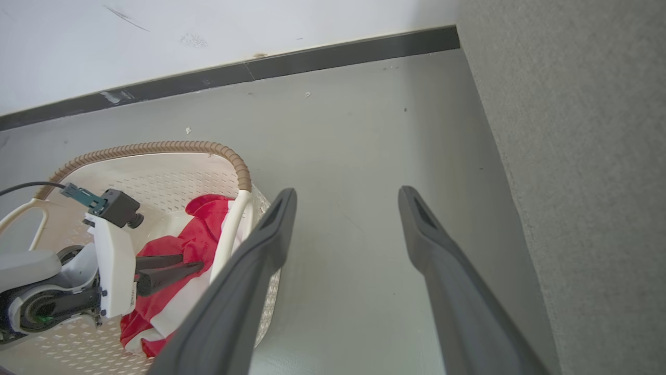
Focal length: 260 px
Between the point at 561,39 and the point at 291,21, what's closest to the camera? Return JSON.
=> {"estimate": "point at 561,39"}
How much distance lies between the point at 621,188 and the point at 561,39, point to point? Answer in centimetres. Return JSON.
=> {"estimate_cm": 8.6}
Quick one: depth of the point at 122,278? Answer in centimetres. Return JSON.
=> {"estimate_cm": 21.8}
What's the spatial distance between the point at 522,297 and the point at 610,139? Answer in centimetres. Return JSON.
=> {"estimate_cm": 23.2}
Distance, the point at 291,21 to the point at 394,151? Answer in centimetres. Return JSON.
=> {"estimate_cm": 26.6}
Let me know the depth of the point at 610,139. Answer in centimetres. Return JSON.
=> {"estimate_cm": 11.5}
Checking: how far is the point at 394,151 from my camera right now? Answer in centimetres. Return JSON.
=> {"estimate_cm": 38.9}
